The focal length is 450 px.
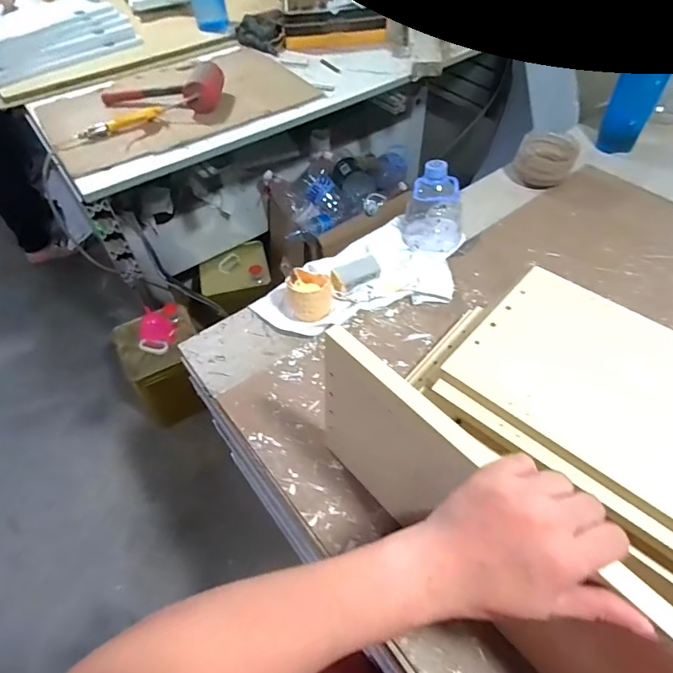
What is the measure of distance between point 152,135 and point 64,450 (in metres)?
1.243

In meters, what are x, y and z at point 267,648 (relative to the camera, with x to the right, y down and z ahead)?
(-0.039, 0.176, 0.256)

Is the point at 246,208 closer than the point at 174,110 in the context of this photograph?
No

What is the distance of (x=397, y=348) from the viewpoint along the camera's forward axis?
24.39 inches

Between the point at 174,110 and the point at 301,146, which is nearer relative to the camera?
the point at 174,110

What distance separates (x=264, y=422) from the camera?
0.554 m

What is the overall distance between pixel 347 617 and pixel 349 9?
5.142 feet

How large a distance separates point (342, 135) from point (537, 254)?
1145 mm

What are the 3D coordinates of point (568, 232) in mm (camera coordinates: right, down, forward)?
(385, -173, 754)

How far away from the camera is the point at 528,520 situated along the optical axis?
26.3 cm

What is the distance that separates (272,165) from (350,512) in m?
1.393

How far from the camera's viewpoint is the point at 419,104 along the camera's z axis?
1.807 metres

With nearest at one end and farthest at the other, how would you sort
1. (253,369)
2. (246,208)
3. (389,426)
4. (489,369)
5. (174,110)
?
(489,369) → (389,426) → (253,369) → (174,110) → (246,208)

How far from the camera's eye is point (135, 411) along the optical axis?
1.525m

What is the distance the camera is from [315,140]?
1633 mm

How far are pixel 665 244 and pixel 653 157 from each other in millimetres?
300

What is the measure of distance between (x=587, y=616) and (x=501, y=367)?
0.790 feet

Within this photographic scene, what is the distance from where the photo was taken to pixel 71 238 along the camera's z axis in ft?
7.024

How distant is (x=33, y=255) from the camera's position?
214.8 cm

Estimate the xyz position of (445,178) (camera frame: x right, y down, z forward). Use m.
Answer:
(0.164, -0.238, 0.686)

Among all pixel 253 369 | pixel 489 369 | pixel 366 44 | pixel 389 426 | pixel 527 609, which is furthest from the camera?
pixel 366 44

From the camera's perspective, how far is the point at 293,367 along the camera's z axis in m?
0.605

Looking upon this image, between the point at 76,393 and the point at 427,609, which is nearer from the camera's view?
the point at 427,609
